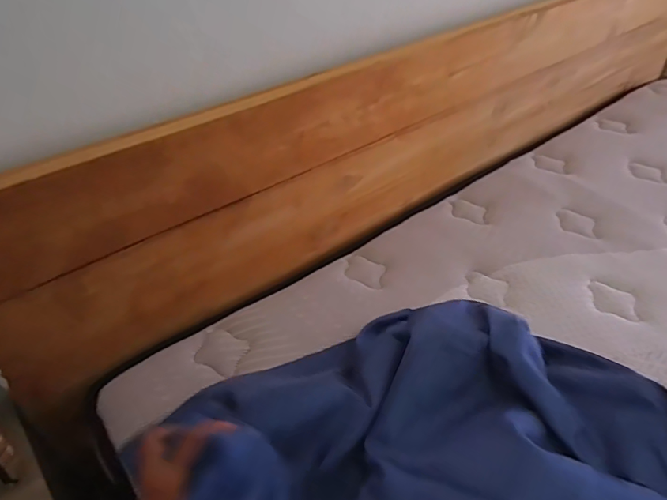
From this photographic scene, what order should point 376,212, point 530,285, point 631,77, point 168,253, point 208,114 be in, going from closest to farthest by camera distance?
point 208,114 → point 168,253 → point 530,285 → point 376,212 → point 631,77

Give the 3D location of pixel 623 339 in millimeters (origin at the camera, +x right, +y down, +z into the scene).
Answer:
(435, 136, 681)

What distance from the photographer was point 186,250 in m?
0.638

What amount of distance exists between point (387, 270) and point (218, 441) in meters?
0.453

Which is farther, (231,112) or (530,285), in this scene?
(530,285)

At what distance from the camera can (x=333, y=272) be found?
2.572 ft

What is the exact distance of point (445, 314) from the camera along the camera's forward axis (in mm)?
597

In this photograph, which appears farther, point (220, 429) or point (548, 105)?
point (548, 105)

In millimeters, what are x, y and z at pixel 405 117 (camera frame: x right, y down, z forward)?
(120, -216, 793)

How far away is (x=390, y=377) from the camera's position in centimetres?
56.0

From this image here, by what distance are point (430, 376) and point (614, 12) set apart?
3.096 feet

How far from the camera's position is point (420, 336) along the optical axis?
57.8 centimetres

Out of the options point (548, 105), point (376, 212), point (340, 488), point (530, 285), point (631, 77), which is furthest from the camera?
point (631, 77)

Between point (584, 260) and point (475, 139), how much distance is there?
31.8cm

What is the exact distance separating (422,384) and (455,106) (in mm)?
535

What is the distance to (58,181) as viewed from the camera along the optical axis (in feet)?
1.597

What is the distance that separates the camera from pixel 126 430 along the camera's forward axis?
1.691ft

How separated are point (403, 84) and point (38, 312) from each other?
0.601m

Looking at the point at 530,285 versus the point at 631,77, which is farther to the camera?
the point at 631,77

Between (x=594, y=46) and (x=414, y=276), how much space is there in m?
0.707

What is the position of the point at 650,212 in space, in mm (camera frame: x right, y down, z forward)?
(613, -68, 904)

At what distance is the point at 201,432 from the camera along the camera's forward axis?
0.427m

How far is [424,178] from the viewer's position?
0.911 meters
